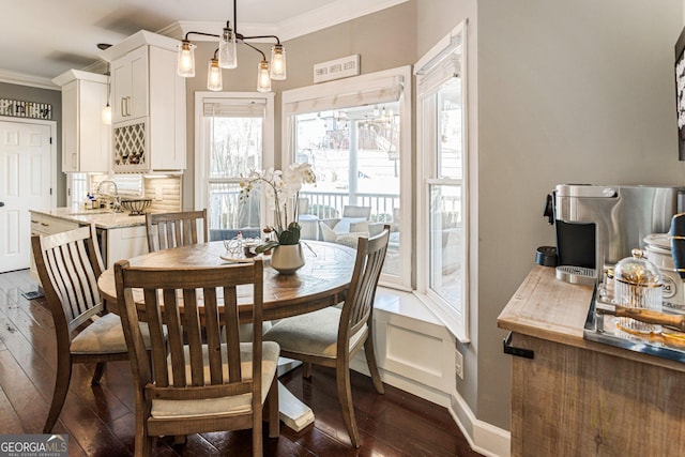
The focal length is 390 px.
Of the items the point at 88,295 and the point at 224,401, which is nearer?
the point at 224,401

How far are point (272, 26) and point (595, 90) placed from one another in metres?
2.93

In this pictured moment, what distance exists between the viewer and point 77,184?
5.61 meters

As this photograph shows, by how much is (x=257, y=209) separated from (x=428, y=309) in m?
2.06

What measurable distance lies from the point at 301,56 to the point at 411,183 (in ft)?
5.29

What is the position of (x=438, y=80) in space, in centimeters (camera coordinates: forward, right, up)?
(229, 57, 88)

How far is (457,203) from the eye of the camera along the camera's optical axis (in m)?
2.29

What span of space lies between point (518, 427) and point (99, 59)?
5.68 metres

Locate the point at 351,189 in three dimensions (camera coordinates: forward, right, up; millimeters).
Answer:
(3301, 78, 330)

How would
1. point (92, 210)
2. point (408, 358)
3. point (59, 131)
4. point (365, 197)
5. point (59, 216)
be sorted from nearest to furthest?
point (408, 358), point (365, 197), point (59, 216), point (92, 210), point (59, 131)

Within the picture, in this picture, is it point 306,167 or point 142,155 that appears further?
point 142,155

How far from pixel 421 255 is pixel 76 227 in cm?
325

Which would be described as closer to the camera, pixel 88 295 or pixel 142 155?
pixel 88 295

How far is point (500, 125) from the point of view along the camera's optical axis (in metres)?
1.78

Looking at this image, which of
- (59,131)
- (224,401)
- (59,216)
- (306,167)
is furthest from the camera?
(59,131)

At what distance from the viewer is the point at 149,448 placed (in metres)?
1.41

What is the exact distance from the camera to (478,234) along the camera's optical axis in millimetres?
1864

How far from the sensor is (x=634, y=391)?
3.01 feet

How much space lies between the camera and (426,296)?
2.68m

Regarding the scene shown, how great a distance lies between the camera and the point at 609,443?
954mm

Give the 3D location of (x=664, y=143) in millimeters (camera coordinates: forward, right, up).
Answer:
(1449, 1209, 318)

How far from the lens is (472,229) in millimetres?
1924

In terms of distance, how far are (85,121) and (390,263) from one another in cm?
401
